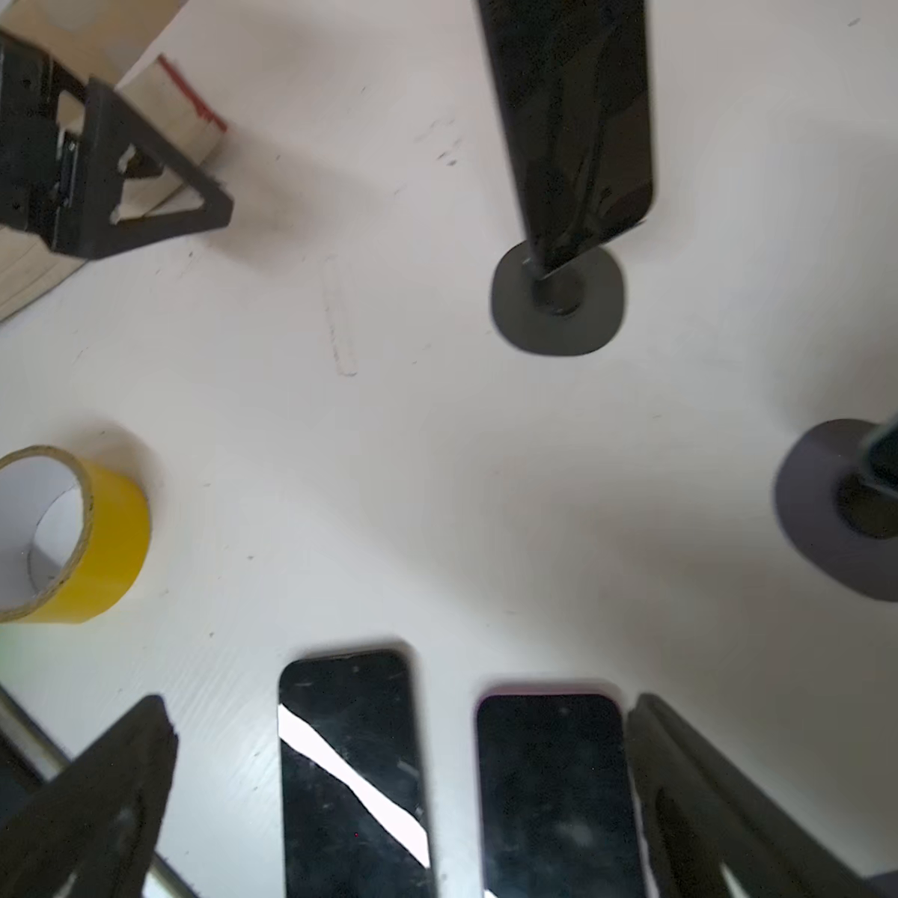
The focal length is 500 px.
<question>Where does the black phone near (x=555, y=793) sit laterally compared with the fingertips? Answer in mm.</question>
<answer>right by 74 mm</answer>
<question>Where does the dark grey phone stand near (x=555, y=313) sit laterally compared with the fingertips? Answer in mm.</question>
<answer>right by 98 mm</answer>
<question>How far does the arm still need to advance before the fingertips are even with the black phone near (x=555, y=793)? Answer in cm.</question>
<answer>7.8 cm</answer>
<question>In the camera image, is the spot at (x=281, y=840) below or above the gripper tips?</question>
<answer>below</answer>
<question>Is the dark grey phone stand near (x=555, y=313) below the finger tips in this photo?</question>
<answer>no</answer>
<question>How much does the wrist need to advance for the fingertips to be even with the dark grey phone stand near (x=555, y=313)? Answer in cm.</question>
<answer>24.7 cm</answer>
